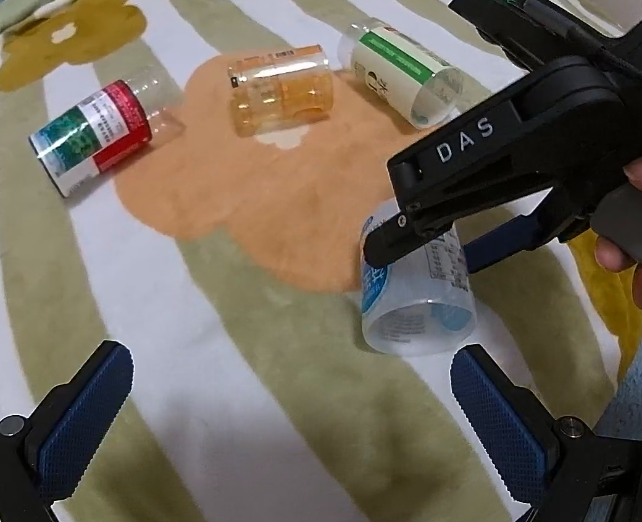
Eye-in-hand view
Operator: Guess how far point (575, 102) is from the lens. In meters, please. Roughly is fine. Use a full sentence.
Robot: Point (575, 102) sits 0.08 meters from the camera.
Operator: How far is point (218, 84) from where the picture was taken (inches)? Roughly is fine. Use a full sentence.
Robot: The depth of point (218, 84) is 13 inches.
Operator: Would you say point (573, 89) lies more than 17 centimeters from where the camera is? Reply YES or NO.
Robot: NO
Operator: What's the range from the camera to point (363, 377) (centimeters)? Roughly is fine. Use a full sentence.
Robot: Point (363, 377) appears at a camera distance of 20 centimeters.
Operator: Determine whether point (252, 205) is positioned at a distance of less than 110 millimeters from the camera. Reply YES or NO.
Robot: NO
